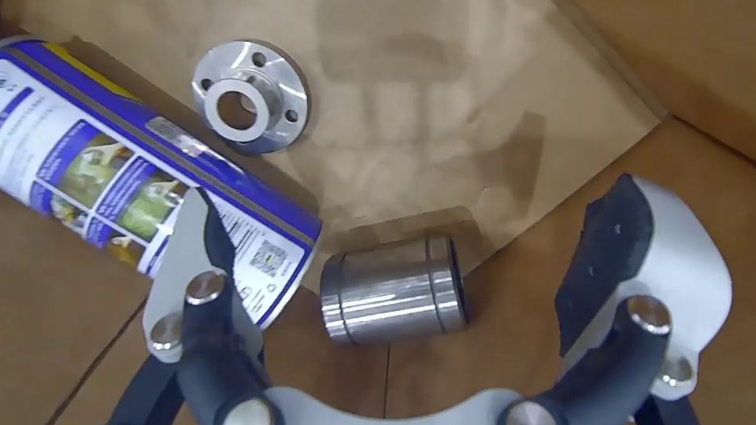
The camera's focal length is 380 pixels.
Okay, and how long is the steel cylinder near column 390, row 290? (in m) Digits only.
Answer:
0.07
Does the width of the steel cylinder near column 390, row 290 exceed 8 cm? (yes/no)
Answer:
no
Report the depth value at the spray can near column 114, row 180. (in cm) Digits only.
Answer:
14
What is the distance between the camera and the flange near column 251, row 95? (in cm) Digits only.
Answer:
17
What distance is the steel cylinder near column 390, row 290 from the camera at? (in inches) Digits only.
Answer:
7
